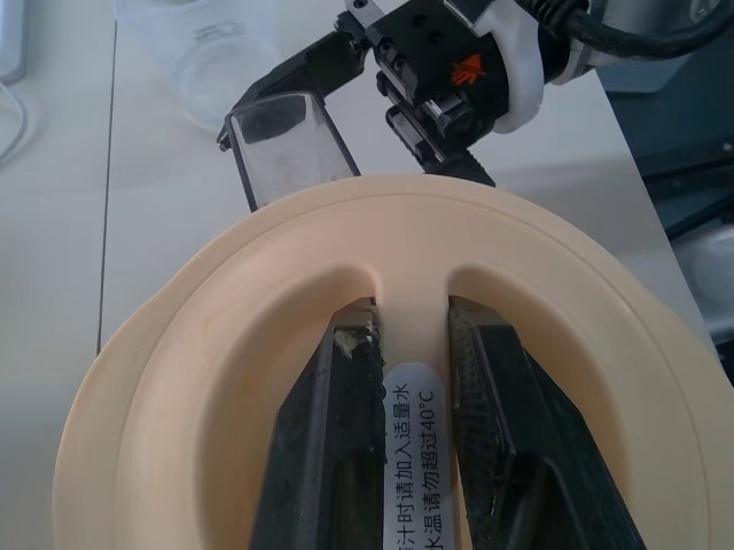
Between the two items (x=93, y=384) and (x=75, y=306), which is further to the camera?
(x=75, y=306)

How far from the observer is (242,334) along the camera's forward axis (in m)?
0.096

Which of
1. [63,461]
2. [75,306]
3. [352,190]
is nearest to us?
[63,461]

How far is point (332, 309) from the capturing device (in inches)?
4.33

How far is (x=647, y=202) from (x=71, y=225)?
1.283ft

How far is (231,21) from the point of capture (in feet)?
1.183

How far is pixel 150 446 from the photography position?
8.7 centimetres

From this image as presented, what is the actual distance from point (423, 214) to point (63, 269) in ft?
0.927

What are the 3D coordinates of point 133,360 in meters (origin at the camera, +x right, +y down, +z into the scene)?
(-0.049, 0.017, 0.095)

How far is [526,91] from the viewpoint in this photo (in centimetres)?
16.3

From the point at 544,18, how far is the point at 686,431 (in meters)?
0.120

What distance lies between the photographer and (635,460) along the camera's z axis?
0.286 ft

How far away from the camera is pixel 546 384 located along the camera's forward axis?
6.9cm

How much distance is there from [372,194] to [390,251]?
0.058ft

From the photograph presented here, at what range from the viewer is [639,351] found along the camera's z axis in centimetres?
9.6

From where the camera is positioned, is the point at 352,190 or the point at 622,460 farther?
the point at 352,190

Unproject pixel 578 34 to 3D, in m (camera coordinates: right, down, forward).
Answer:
(0.063, -0.072, 0.133)

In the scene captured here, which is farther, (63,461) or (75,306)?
(75,306)

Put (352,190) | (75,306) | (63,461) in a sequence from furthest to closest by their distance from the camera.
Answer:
(75,306) > (352,190) > (63,461)

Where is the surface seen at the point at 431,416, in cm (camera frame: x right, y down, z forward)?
(1.3, 2.7, 8.9)

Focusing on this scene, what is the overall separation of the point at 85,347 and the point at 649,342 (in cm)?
29.7

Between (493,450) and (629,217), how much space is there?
0.951 ft

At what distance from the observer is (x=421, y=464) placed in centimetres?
8.6
